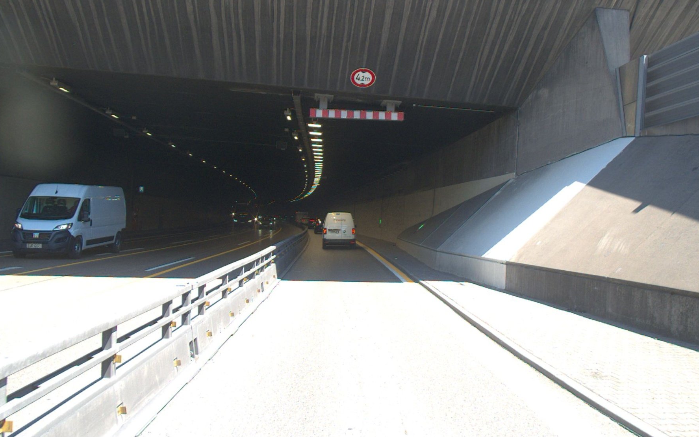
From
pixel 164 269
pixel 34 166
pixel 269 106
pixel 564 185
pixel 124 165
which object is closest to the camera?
pixel 564 185

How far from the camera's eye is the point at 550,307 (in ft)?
37.4

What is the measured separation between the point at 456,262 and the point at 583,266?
6.46 meters

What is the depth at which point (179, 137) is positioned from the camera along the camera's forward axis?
1298 inches

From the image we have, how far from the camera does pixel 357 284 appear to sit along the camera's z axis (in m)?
15.2

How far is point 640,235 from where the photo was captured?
11.0m

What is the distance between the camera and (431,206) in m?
31.9

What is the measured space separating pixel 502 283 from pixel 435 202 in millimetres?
16285

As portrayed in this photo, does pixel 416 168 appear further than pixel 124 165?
No

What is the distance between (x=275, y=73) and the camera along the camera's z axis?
1870cm

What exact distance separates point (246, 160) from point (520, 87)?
2905 cm

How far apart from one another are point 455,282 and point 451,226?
651 centimetres

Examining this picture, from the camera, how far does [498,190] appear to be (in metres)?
20.1

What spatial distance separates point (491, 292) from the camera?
45.1 ft

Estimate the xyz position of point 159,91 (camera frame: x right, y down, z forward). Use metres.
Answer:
(-6.22, -3.95, 20.79)

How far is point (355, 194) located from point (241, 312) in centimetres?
6040

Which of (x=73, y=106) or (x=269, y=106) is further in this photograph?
(x=73, y=106)

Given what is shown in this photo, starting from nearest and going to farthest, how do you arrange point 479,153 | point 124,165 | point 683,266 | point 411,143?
1. point 683,266
2. point 479,153
3. point 411,143
4. point 124,165

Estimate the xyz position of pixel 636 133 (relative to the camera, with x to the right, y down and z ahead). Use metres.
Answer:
(6.78, -1.92, 15.02)

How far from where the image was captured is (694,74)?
13.0m

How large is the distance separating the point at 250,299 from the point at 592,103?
433 inches

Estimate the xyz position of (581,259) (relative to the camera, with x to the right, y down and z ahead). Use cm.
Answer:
(434, 74, 1187)

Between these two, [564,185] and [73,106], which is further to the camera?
[73,106]
